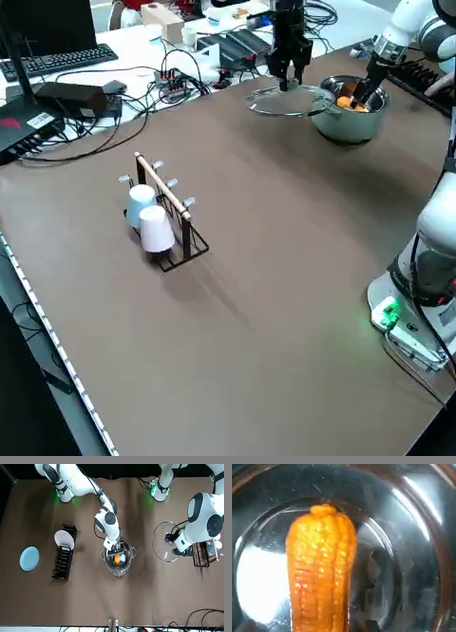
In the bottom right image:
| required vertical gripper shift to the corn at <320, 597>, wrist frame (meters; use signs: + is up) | 0.02 |
